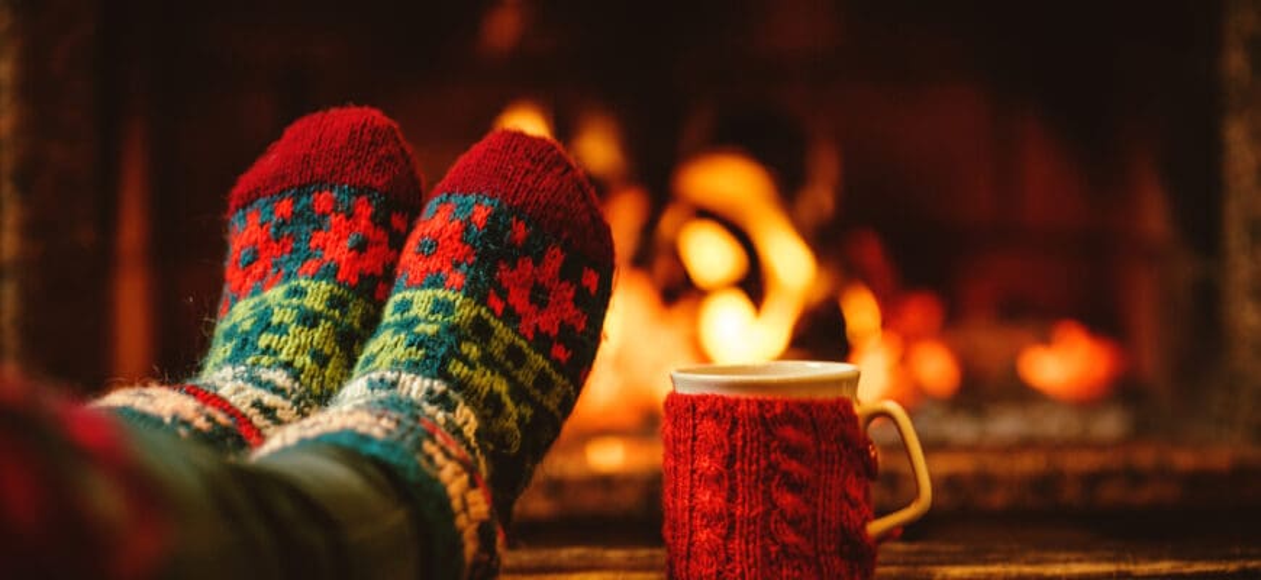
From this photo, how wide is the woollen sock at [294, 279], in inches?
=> Around 3.9 in, I'd say.
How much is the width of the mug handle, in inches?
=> 1.2 in wide.
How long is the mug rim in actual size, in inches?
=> It measures roughly 3.2 in.
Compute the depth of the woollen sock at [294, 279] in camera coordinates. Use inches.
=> Depth: 34.7 in.
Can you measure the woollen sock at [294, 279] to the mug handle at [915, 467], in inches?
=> About 15.5 in, straight-line.
